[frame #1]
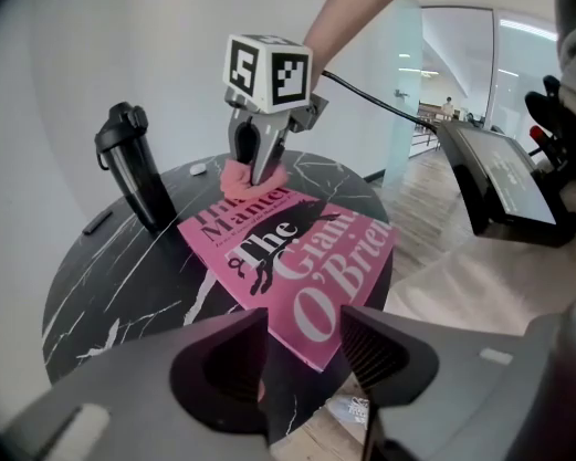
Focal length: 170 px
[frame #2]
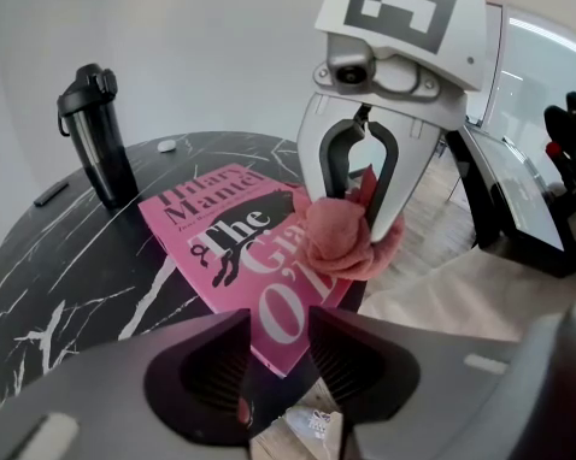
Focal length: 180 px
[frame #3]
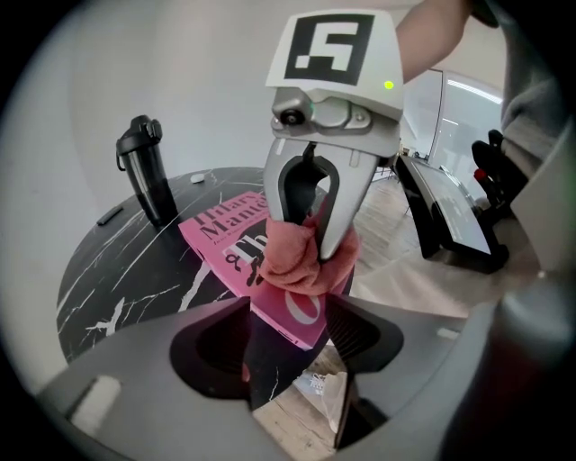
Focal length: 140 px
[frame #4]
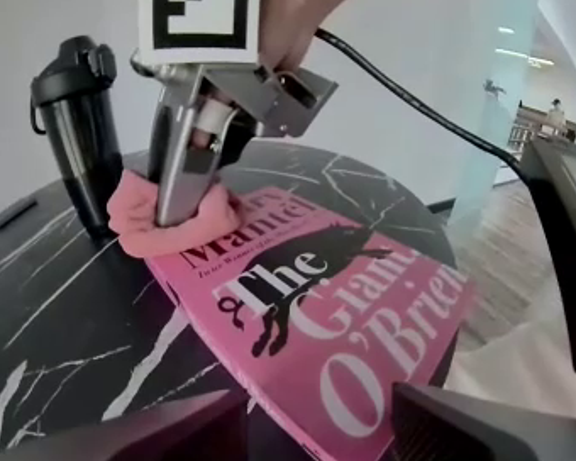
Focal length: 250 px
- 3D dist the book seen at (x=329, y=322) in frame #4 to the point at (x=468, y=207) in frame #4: 80.4 inches.
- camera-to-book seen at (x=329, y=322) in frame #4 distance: 5.4 inches.
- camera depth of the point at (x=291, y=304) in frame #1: 4.8 inches.
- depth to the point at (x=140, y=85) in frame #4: 28.4 inches.
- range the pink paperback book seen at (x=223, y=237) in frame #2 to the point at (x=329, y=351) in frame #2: 4.9 inches.
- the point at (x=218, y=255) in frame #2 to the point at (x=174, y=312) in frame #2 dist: 2.5 inches.
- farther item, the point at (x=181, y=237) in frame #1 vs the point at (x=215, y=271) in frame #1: The point at (x=181, y=237) in frame #1.
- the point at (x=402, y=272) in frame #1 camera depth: 32.5 inches.
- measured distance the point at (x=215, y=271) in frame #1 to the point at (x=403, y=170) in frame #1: 89.2 inches.
